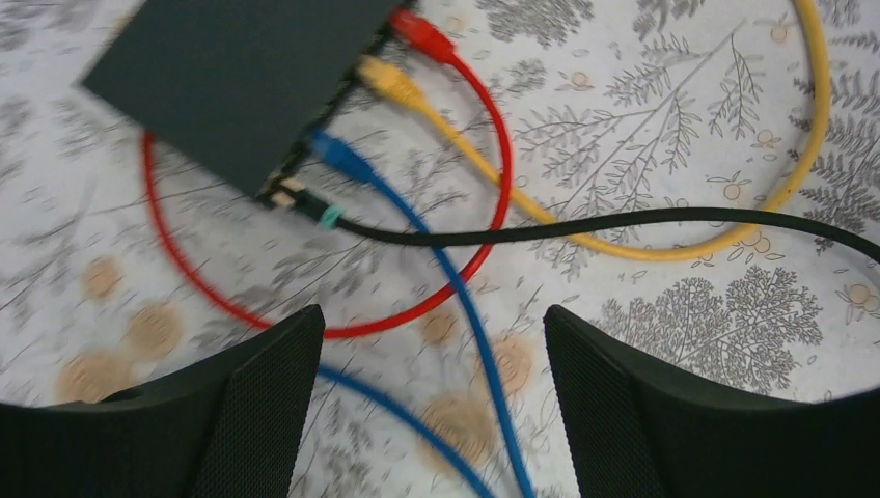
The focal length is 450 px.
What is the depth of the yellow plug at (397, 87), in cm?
21.3
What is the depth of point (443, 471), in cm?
21.8
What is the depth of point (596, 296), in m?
0.223
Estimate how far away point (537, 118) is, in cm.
23.0
